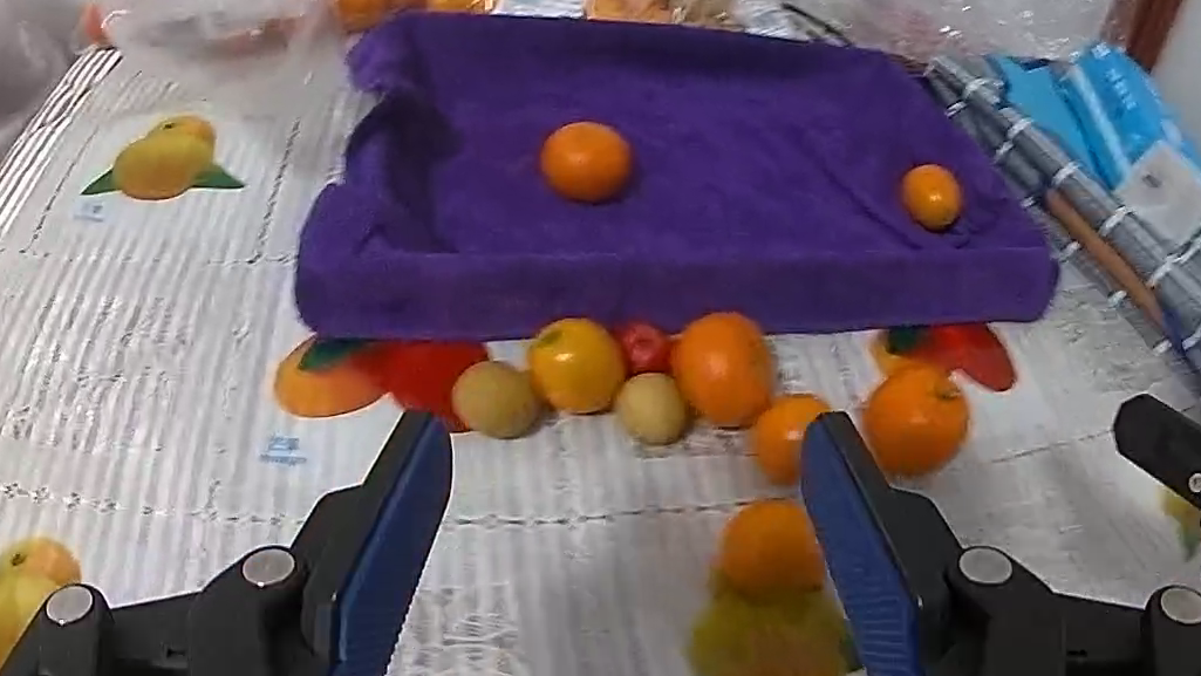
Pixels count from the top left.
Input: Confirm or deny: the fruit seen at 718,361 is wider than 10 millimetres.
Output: Yes.
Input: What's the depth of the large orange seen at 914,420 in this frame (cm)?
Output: Maybe 24.1 centimetres.
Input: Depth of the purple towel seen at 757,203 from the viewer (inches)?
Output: It's roughly 14.3 inches from the lens.
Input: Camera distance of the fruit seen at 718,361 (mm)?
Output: Somewhere near 246 millimetres.
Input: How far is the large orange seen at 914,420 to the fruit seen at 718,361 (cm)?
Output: That's roughly 7.6 centimetres.
